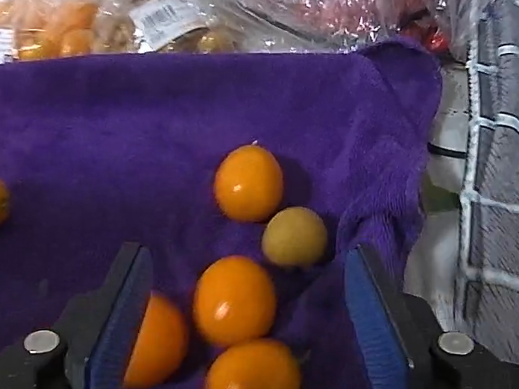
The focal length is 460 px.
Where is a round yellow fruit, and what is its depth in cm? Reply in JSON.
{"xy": [295, 233], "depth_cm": 18.7}
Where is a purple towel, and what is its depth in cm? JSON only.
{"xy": [109, 152], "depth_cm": 26.2}
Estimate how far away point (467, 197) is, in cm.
19.6
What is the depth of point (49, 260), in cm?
21.1
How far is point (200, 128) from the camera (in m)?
0.267
